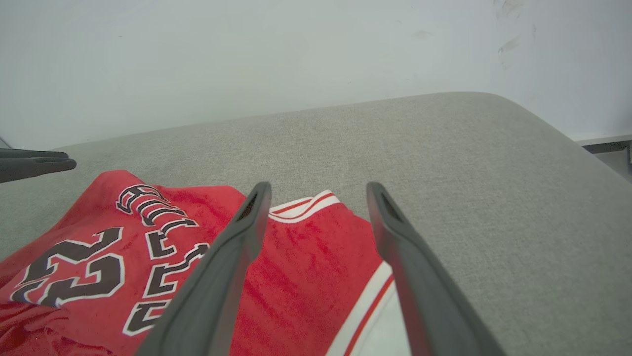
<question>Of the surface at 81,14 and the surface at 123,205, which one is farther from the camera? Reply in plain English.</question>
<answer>I'd go with the surface at 81,14.</answer>
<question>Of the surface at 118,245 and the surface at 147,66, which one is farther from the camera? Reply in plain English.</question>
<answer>I'd go with the surface at 147,66.</answer>
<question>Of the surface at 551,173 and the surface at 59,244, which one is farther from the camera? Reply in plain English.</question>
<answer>I'd go with the surface at 551,173.</answer>
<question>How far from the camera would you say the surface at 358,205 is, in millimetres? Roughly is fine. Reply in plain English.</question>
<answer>That's 241 mm.</answer>
